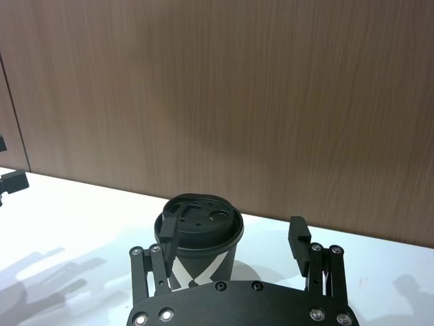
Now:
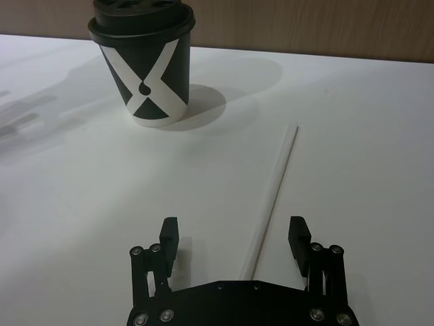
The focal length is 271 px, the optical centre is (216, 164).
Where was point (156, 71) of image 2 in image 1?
[206, 273]
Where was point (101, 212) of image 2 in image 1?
out of view
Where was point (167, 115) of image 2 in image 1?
hidden
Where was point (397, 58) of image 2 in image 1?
[425, 244]
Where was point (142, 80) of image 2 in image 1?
[193, 279]
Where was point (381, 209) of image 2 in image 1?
out of view
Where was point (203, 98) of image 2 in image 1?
[241, 279]
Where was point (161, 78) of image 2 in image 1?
[210, 278]
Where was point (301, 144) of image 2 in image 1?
out of view
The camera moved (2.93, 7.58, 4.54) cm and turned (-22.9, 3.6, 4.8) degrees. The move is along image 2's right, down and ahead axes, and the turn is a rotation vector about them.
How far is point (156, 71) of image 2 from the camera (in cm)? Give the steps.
In image 1: (206, 273)
Lens distortion: small
With the camera's turn undone = (206, 273) rotated by (22.9, -3.6, -4.8) degrees = (194, 161)
Shift in y = 161 - 71 = 90 px
Pixels from centre = 161 - 164 = -3 px
Depth = (focal length * move down - pixels from centre * move ahead) / shift = (271 * 7.58 - (-3) * 4.54) / 90 = (2054.18 - (-13.62)) / 90 = 2067.8 / 90 = 23.0 cm
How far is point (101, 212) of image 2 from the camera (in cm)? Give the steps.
In image 1: out of view, so can't triangulate
Depth: about 20.3 cm
